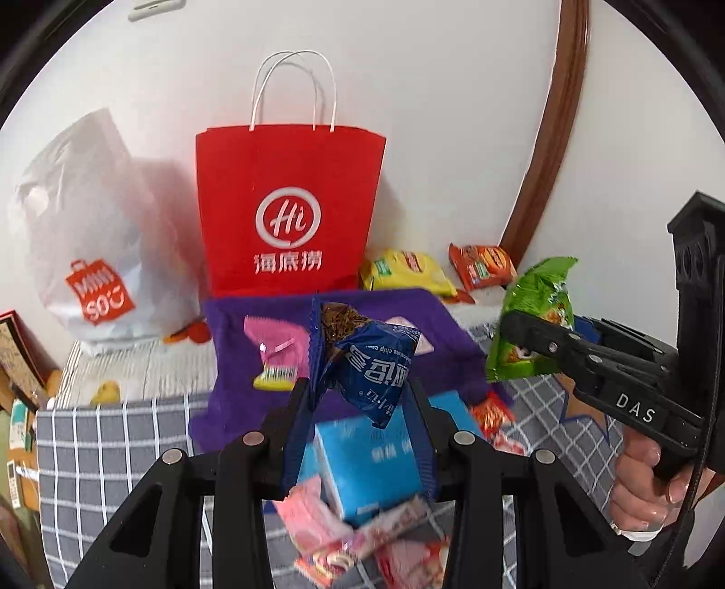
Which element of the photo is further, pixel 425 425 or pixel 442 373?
pixel 442 373

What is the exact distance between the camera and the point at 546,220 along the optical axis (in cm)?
55.5

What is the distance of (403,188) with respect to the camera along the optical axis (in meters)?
0.477

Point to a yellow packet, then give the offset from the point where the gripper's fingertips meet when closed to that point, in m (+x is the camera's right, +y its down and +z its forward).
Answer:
(408,272), offset (0.093, -0.111, 0.366)

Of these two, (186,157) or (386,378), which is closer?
(386,378)

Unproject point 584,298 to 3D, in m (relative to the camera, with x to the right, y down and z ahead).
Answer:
(0.526, -0.038, 0.489)

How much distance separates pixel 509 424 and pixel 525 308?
25.1 centimetres

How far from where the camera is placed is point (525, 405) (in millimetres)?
336

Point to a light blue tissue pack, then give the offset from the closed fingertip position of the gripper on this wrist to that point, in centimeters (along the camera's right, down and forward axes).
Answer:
(367, 462), offset (0.9, 8.9, 7.9)

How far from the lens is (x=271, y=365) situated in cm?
28.5

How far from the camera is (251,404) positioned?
261mm

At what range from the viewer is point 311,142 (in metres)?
0.275

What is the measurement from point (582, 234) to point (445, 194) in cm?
34.7

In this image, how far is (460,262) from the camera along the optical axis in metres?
0.584

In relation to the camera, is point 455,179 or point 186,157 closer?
point 186,157

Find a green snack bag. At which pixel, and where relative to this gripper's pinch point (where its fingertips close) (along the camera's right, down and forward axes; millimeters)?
(538, 292), offset (105, -48, 7)

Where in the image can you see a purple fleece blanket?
[236, 345]

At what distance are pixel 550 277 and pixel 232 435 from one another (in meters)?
0.278

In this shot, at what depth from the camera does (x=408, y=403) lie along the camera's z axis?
106 millimetres

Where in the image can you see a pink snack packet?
(272, 349)

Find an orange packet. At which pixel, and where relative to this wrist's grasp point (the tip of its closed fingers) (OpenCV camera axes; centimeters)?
(483,265), offset (28.4, -14.5, 44.8)

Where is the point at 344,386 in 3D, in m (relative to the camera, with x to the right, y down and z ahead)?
(-0.006, 0.032, 0.121)

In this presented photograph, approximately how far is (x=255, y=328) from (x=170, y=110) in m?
0.333
